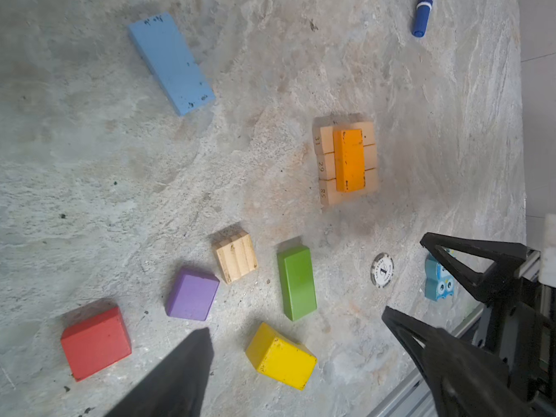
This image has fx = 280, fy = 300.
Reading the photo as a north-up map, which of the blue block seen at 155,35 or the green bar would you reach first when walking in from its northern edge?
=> The blue block.
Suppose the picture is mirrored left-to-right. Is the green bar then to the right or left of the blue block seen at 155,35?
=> Left.
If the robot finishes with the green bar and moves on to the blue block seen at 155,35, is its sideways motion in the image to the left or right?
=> Left.
